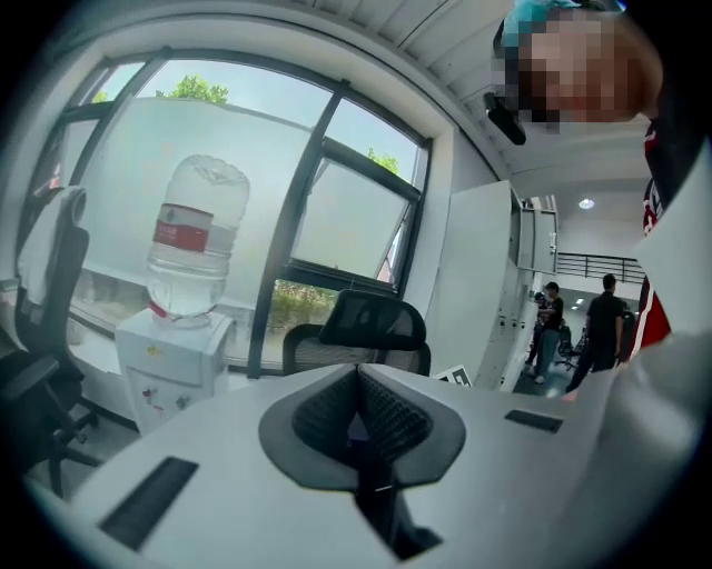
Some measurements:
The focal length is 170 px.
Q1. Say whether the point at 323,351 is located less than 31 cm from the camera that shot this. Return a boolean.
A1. False

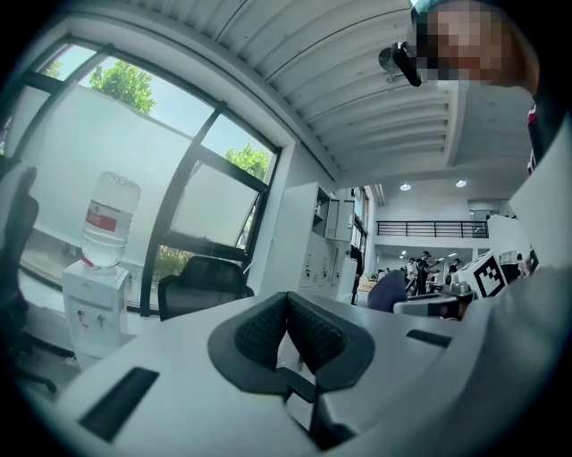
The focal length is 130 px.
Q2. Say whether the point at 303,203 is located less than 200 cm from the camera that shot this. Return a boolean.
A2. True

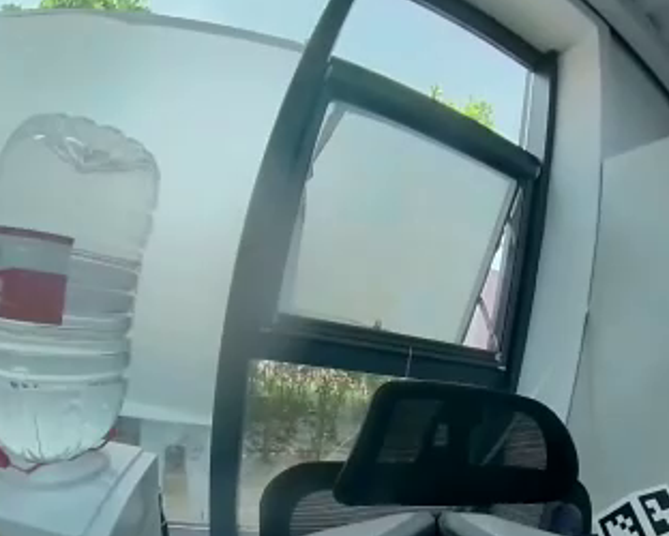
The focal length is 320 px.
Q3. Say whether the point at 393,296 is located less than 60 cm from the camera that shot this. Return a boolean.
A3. False

